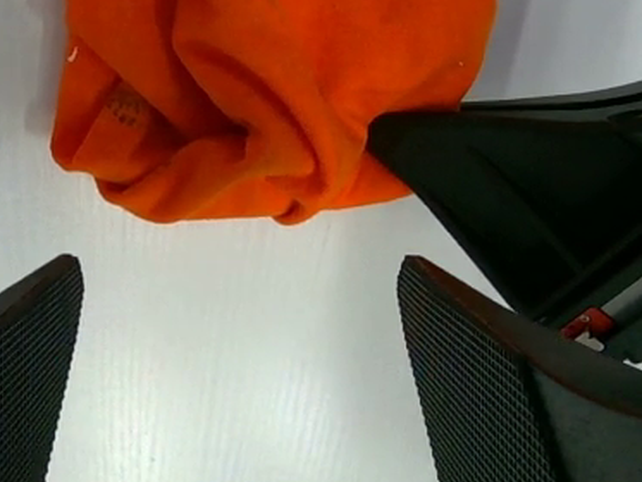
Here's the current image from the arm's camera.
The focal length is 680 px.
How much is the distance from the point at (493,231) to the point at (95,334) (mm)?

around 131 millimeters

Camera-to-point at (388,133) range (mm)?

around 213 millimeters

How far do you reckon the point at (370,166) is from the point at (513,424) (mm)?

around 128 millimeters

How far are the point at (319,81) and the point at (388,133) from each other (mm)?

around 33 millimeters

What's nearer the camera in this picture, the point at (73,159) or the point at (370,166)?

the point at (73,159)

